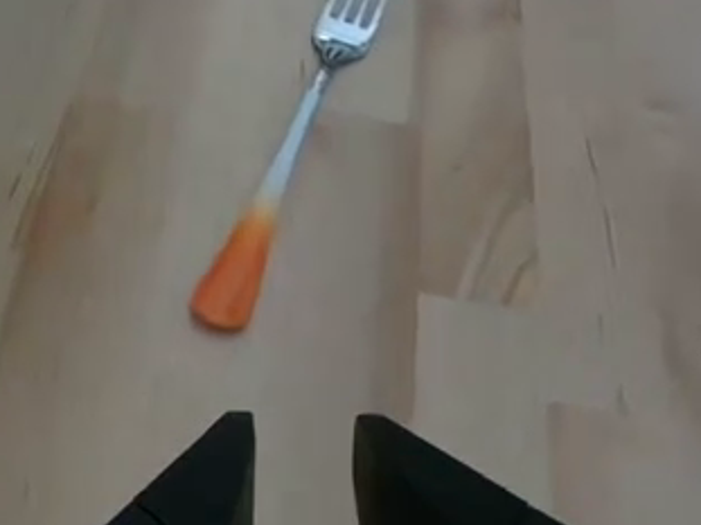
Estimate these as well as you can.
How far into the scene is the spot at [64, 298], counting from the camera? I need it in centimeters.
23.4 centimeters
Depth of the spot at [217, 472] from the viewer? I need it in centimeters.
8.0 centimeters
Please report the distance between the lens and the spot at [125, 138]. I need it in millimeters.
275 millimeters
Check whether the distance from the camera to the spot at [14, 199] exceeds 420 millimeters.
no
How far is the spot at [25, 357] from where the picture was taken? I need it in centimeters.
21.9 centimeters
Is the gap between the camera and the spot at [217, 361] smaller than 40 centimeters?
yes
